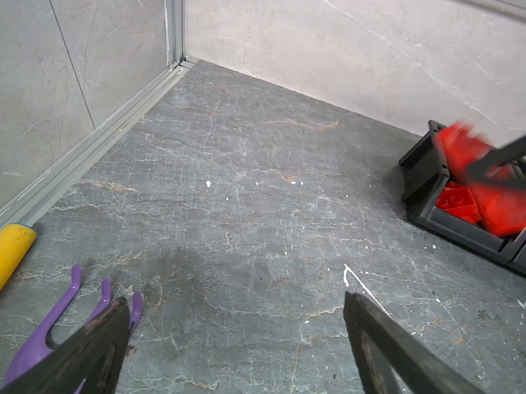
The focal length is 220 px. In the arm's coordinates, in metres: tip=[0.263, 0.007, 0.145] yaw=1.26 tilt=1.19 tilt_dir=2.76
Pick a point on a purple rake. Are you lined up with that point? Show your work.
Purple rake: pixel (31, 353)
Spot straight below the gripper: (212, 355)
Gap right in the picture ≈ -0.139 m
Gap up in the picture ≈ -0.001 m
Picture right, in the arm's axes = (cos(yaw), sin(yaw)) = (cos(1.26), sin(1.26)) = (0.306, 0.952)
Picture up, in the arm's axes = (-sin(yaw), cos(yaw)) = (-0.952, 0.306)
Move = gap right × picture right + gap up × picture up = -0.139 × (0.306, 0.952) + (-0.001) × (-0.952, 0.306) = (-0.042, -0.133) m
Target = tip + move = (0.263, 0.007) + (-0.042, -0.133) = (0.221, -0.126) m
Distance to move = √((-0.042)² + (-0.133)²) = 0.139 m
Lined up (within 0.02 m)? 0.139 ≥ 0.02, so no
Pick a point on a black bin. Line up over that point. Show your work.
Black bin: pixel (420, 190)
Spot straight below the gripper: (212, 355)
Gap right in the picture ≈ 0.284 m
Gap up in the picture ≈ 0.182 m
Picture right, in the arm's axes = (cos(yaw), sin(yaw)) = (cos(1.26), sin(1.26)) = (0.306, 0.952)
Picture up, in the arm's axes = (-sin(yaw), cos(yaw)) = (-0.952, 0.306)
Move = gap right × picture right + gap up × picture up = 0.284 × (0.306, 0.952) + 0.182 × (-0.952, 0.306) = (-0.086, 0.326) m
Target = tip + move = (0.263, 0.007) + (-0.086, 0.326) = (0.177, 0.333) m
Distance to move = √((-0.086)² + 0.326²) = 0.337 m
Already lined up (within 0.02 m)? 0.337 ≥ 0.02, so no
